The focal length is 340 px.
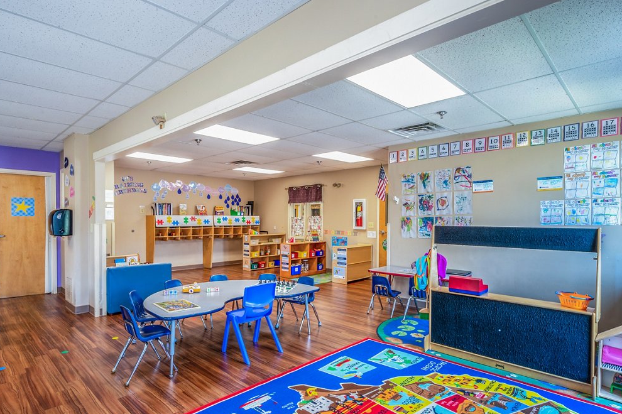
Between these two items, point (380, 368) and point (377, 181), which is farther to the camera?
point (377, 181)

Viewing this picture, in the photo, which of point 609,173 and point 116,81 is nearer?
point 116,81

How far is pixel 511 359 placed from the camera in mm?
3588

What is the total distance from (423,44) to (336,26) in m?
0.56

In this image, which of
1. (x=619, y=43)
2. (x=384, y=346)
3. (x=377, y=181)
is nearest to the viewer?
(x=619, y=43)

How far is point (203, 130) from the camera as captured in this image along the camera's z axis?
4.94 metres

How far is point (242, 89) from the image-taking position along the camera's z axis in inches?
110

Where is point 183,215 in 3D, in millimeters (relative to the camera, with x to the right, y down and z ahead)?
(-3666, 246, 9435)

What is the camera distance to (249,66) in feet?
9.08

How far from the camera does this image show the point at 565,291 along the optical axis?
14.7ft

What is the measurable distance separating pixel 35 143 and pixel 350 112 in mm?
5589

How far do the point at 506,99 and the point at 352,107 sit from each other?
1613 millimetres

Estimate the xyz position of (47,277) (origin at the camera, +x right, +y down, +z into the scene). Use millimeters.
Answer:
(-5300, 1425, 6318)

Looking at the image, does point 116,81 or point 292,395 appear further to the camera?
point 116,81

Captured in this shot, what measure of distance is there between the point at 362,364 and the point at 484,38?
309cm

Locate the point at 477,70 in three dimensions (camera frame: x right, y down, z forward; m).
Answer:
(1.41, -1.17, 3.15)

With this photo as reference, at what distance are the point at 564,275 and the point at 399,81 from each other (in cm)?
324

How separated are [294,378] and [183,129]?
2730 millimetres

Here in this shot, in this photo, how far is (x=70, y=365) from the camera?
130 inches

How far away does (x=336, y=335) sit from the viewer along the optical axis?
4.51 meters

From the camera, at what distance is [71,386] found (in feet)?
9.52

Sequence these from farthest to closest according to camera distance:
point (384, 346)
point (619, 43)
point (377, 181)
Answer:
point (377, 181), point (384, 346), point (619, 43)

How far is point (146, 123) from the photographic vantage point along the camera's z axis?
410cm
